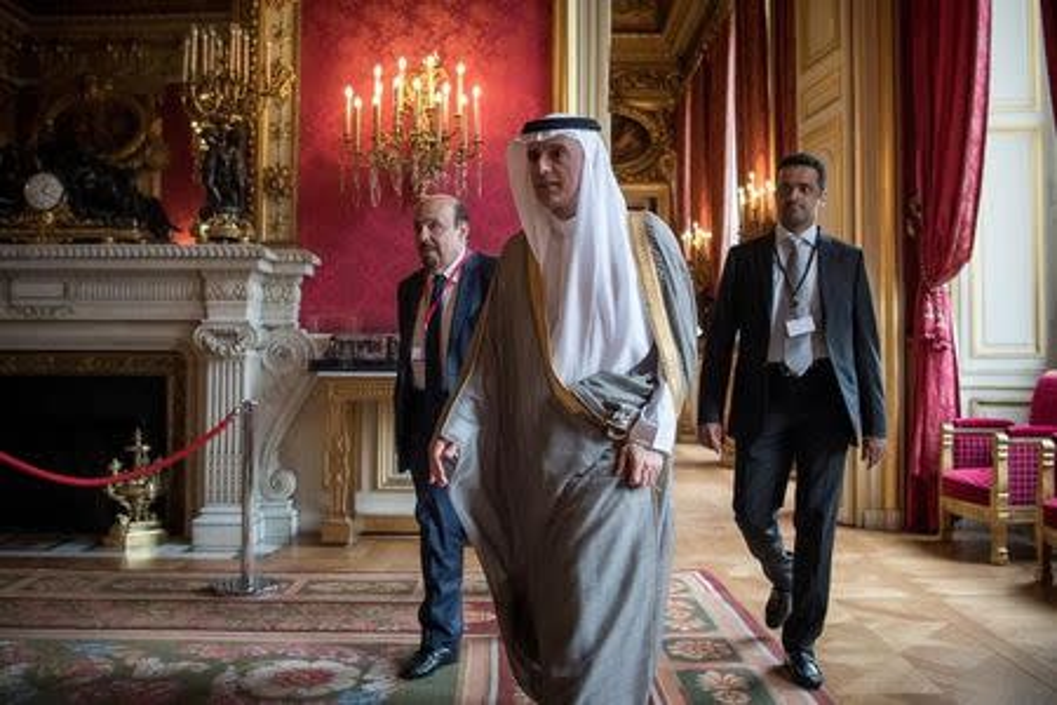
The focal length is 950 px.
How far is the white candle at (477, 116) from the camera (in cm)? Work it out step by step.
Edge pixels: (476, 85), (477, 141)
Real size ≈ 32.2 cm
Size in the image = √((477 − 476)² + (141 − 85)²) = 56 px
Distance = focal length × real size ÷ size in the image = 950 × 32.2 ÷ 56 = 546.3 cm
